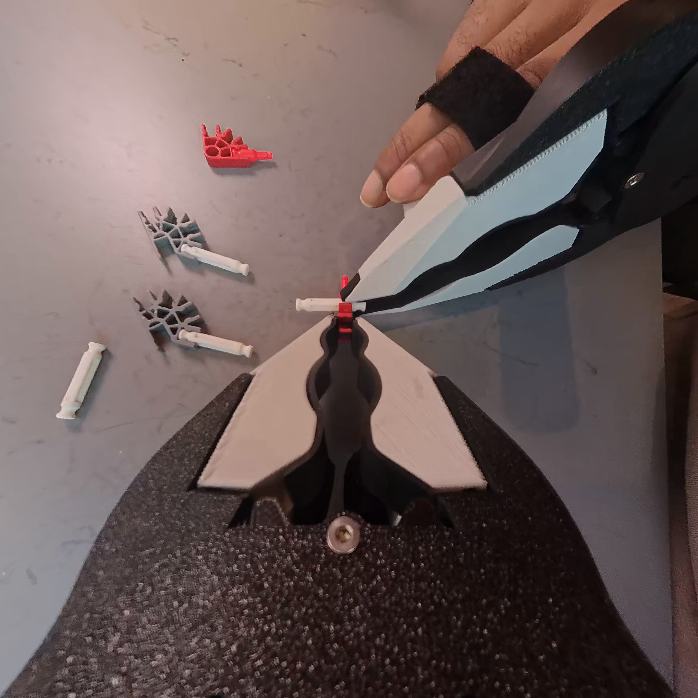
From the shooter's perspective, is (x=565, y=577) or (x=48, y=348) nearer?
(x=565, y=577)

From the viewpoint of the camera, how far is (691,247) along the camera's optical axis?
22.9 centimetres

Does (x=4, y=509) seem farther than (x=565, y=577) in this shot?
Yes

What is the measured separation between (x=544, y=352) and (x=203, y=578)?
0.190 metres

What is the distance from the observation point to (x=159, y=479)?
65 millimetres

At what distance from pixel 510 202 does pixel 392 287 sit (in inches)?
2.00

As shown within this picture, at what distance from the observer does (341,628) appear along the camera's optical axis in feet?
0.137

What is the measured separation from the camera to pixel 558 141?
8.7cm

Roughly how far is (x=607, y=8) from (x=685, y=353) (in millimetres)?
199

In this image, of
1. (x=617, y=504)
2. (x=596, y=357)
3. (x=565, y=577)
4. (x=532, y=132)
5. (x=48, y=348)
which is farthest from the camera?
(x=596, y=357)

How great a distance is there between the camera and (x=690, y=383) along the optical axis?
18.0 cm

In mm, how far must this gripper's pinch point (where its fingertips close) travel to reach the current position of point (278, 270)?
48

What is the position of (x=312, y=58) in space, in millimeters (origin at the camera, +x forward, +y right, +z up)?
(199, -25, 197)

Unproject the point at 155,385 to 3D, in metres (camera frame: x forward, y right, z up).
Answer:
(0.135, -0.090, -0.017)

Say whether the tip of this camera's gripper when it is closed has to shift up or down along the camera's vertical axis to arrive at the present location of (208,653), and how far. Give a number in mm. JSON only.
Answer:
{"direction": "down", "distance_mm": 56}

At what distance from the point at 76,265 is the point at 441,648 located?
0.195 meters

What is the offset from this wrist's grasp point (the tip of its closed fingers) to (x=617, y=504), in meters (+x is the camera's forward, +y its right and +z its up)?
(0.004, 0.143, -0.097)

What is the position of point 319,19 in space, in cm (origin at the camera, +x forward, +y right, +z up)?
(20.9, -2.1, 23.5)

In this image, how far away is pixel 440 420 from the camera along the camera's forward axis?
0.080 m

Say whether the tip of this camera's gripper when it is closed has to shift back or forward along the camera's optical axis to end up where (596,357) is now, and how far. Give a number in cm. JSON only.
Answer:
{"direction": "forward", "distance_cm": 2.5}

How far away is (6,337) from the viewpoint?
130 mm

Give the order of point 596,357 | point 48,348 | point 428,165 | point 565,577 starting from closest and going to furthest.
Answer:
point 565,577 < point 428,165 < point 48,348 < point 596,357

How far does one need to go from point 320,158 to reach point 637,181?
0.504 feet

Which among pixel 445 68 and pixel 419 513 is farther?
pixel 445 68

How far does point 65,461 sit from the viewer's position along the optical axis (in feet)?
0.401

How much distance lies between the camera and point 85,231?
0.481 feet

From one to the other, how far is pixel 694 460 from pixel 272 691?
217 millimetres
